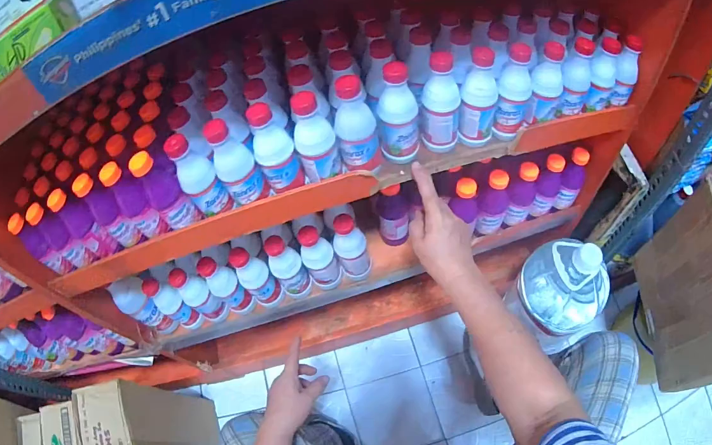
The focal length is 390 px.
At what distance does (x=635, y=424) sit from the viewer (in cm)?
75.6

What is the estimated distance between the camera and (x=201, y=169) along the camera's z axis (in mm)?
388

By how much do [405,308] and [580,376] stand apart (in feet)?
1.713

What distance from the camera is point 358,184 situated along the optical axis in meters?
0.452

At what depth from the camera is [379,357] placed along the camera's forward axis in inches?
38.03

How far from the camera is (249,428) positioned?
48.3 cm

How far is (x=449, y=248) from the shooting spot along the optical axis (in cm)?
45.4

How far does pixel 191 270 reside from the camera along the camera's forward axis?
60.8 centimetres

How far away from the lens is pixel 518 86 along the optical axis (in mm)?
407

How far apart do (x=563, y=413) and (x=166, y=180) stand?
480mm

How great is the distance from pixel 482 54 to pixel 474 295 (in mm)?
268

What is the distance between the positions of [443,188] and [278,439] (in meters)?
0.458

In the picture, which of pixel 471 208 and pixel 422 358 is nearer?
pixel 471 208

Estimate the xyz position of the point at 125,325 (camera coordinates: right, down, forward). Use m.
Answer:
(-0.420, 0.176, 0.596)

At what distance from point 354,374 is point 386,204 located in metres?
0.508

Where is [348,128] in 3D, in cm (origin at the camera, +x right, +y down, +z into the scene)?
(-0.8, -9.7, 39.4)

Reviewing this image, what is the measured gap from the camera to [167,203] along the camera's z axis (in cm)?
40.2

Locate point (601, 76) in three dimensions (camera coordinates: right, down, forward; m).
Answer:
(0.310, -0.196, 0.403)

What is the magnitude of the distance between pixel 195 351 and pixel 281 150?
736mm
